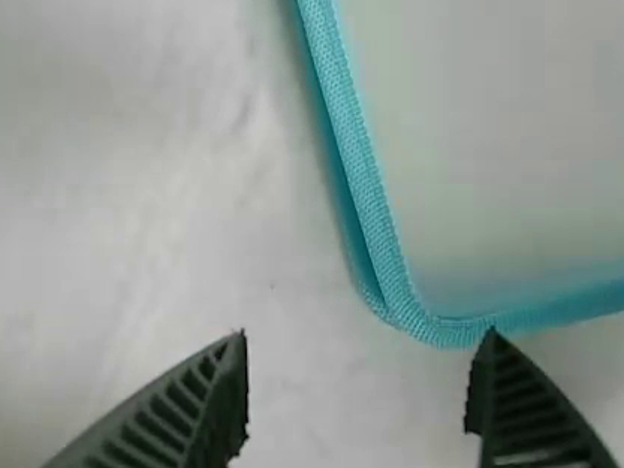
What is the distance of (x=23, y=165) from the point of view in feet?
0.716

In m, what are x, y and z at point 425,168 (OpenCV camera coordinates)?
(0.038, -0.022, 0.228)

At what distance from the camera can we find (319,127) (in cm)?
22.6

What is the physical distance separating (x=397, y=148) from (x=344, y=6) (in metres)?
0.051

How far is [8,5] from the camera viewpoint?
0.217 m

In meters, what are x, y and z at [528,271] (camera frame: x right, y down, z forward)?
(0.072, 0.012, 0.230)

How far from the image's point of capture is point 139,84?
0.725 feet

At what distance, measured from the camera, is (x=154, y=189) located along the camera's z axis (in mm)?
223

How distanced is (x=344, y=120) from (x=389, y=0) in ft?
0.148

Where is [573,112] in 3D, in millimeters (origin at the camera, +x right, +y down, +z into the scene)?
(88, -41, 231)

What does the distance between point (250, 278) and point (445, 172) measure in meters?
0.074

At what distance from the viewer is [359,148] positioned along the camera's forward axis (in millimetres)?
219

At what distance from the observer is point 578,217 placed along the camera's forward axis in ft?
0.760

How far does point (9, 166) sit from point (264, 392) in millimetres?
112

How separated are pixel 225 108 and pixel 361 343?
0.299ft

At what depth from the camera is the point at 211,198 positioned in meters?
0.225

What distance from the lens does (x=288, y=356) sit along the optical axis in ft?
0.747

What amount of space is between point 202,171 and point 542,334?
0.126 metres
